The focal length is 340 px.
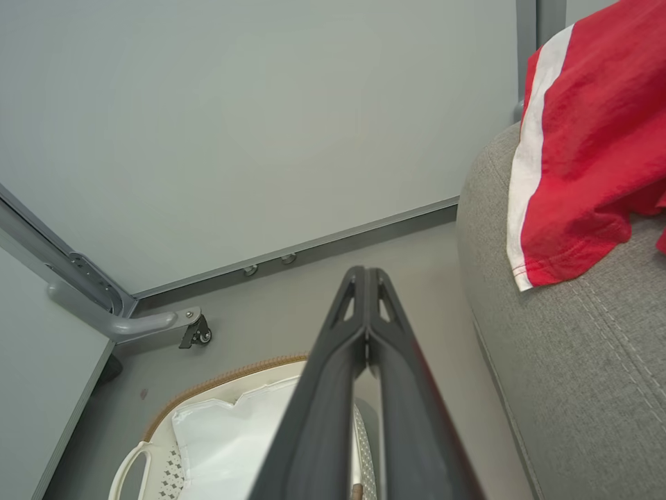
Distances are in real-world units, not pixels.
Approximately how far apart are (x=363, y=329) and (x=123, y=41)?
2.012 ft

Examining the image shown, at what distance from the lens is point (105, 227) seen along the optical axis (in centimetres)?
71.8

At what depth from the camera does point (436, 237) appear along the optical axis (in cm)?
72.6

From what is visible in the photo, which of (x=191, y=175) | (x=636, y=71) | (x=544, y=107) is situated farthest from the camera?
(x=191, y=175)

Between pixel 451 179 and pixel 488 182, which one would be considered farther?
pixel 451 179

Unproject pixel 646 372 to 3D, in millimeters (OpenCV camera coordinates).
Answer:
(157, 62, 155)

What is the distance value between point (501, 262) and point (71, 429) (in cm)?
77.1

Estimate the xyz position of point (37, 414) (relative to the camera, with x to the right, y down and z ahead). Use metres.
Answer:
(-0.497, 0.277, 0.578)

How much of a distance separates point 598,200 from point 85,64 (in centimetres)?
67.0

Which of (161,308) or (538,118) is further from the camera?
(161,308)

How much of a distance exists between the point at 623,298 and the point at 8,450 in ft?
2.628

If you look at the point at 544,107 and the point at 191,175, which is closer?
the point at 544,107

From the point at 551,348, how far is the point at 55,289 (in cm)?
79.5

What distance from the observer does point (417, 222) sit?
2.560ft

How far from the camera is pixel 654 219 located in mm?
186

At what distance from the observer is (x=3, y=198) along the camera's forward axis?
65.9 centimetres

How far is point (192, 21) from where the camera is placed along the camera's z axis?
1.586 ft

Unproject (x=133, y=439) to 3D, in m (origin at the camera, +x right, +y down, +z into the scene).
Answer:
(-0.376, 0.359, 0.651)

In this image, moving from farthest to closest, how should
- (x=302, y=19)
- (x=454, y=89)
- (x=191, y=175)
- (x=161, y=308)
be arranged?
(x=161, y=308) → (x=191, y=175) → (x=454, y=89) → (x=302, y=19)

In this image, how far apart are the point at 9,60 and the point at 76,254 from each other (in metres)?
0.396

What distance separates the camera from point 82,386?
662 mm

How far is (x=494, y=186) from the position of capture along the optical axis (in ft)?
1.011

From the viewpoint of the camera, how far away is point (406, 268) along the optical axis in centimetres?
69.3
